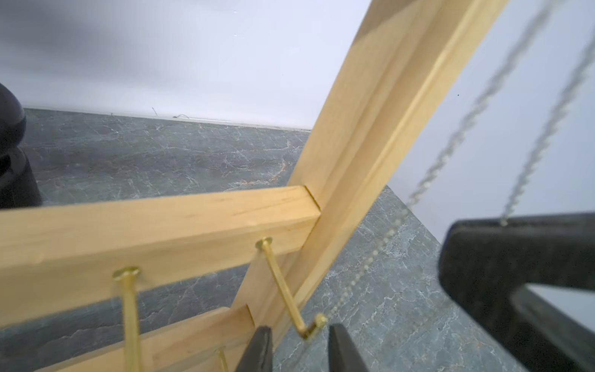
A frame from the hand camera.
which is nearer, the surface at [28, 368] or the surface at [13, 124]
The surface at [28, 368]

What distance separates the surface at [580, 191] from the surface at [13, 124]?
639 mm

the depth at the surface at [304, 237]?
98 mm

